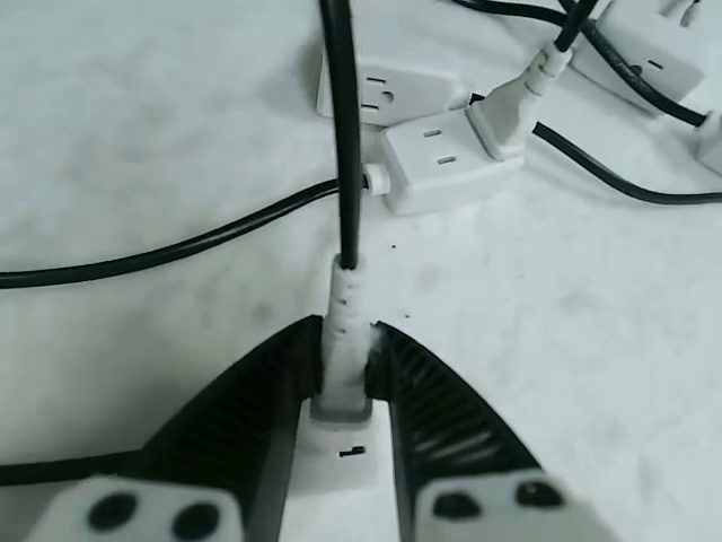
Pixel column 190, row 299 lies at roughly 0.164 m from the camera.
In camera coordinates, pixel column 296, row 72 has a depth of 0.208 m.
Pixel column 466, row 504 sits 0.075 m from the camera.
